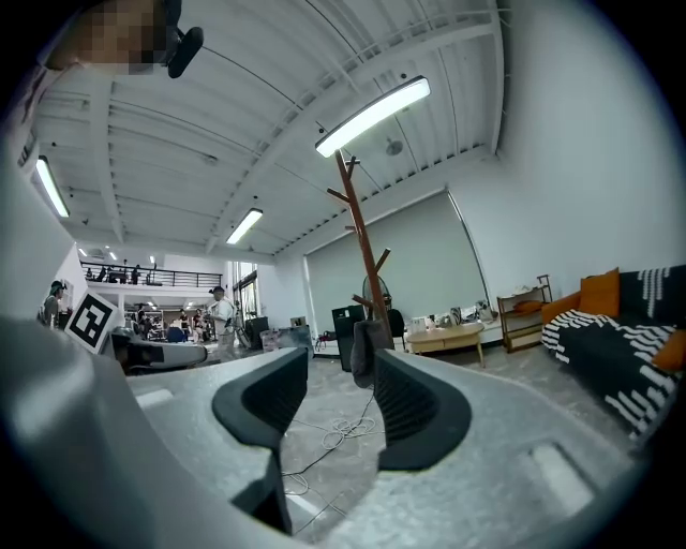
camera depth of the spot at pixel (483, 284) ... 1.98 m.
measured depth of the spot at pixel (323, 233) ... 3.58 m.
the spot at pixel (442, 148) z-depth ... 1.85 m.
depth to the spot at pixel (281, 191) ... 2.28 m.
